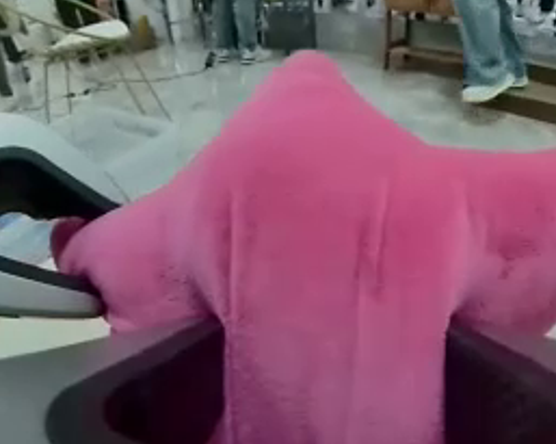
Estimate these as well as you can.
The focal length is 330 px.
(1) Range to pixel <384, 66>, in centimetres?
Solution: About 192 centimetres.
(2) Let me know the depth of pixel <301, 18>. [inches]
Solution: Looks like 95 inches.
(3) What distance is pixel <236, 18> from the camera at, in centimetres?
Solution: Maybe 217 centimetres.
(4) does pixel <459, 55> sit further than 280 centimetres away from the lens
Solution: no
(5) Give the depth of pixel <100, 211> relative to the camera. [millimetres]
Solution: I'd say 184 millimetres.
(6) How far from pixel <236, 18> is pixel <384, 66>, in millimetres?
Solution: 1181 millimetres
